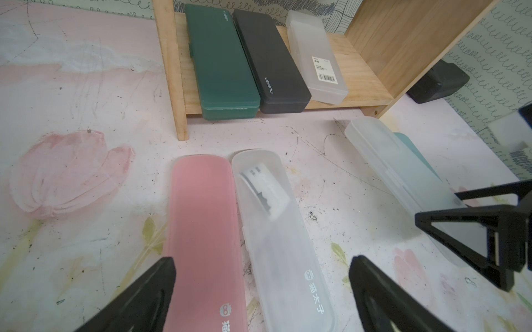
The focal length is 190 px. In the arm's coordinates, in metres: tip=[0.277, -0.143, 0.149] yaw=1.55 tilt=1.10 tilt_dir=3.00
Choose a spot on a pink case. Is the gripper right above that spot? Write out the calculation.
Pink case: pixel (207, 305)
Where the gripper would land: (236, 284)
Gap right in the image ≈ -0.026 m
Gap up in the image ≈ -0.016 m
Image right, in the arm's axes = (cos(yaw), sin(yaw)) = (cos(1.55), sin(1.55)) = (0.021, 1.000)
Image up, in the arm's axes = (-sin(yaw), cos(yaw)) = (-1.000, 0.021)
Move = gap right · image right + gap up · image up = -0.026 · (0.021, 1.000) + (-0.016) · (-1.000, 0.021) = (0.015, -0.026) m
Target = tip + move = (0.277, -0.143) + (0.015, -0.026) = (0.292, -0.169) m
Length of the move = √(0.015² + (-0.026)²) = 0.030 m
Lined up (within 0.02 m)? 0.030 ≥ 0.02, so no
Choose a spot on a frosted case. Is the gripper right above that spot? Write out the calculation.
Frosted case: pixel (292, 289)
Where the gripper would land: (236, 284)
Gap right in the image ≈ 0.066 m
Gap up in the image ≈ -0.004 m
Image right, in the arm's axes = (cos(yaw), sin(yaw)) = (cos(1.55), sin(1.55)) = (0.021, 1.000)
Image up, in the arm's axes = (-sin(yaw), cos(yaw)) = (-1.000, 0.021)
Move = gap right · image right + gap up · image up = 0.066 · (0.021, 1.000) + (-0.004) · (-1.000, 0.021) = (0.005, 0.066) m
Target = tip + move = (0.277, -0.143) + (0.005, 0.066) = (0.282, -0.077) m
Length of the move = √(0.005² + 0.066²) = 0.066 m
Lined up (within 0.02 m)? 0.066 ≥ 0.02, so no
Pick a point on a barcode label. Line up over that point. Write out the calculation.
Barcode label: pixel (322, 64)
Where the gripper would land: (236, 284)
Gap right in the image ≈ 0.105 m
Gap up in the image ≈ 0.274 m
Image right, in the arm's axes = (cos(yaw), sin(yaw)) = (cos(1.55), sin(1.55)) = (0.021, 1.000)
Image up, in the arm's axes = (-sin(yaw), cos(yaw)) = (-1.000, 0.021)
Move = gap right · image right + gap up · image up = 0.105 · (0.021, 1.000) + 0.274 · (-1.000, 0.021) = (-0.272, 0.111) m
Target = tip + move = (0.277, -0.143) + (-0.272, 0.111) = (0.005, -0.032) m
Length of the move = √((-0.272)² + 0.111²) = 0.294 m
Lined up already (within 0.02 m)? 0.294 ≥ 0.02, so no
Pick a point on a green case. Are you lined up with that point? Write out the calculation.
Green case: pixel (230, 98)
Where the gripper would land: (236, 284)
Gap right in the image ≈ -0.028 m
Gap up in the image ≈ 0.162 m
Image right, in the arm's axes = (cos(yaw), sin(yaw)) = (cos(1.55), sin(1.55)) = (0.021, 1.000)
Image up, in the arm's axes = (-sin(yaw), cos(yaw)) = (-1.000, 0.021)
Move = gap right · image right + gap up · image up = -0.028 · (0.021, 1.000) + 0.162 · (-1.000, 0.021) = (-0.163, -0.025) m
Target = tip + move = (0.277, -0.143) + (-0.163, -0.025) = (0.114, -0.168) m
Length of the move = √((-0.163)² + (-0.025)²) = 0.165 m
Lined up (within 0.02 m)? 0.165 ≥ 0.02, so no
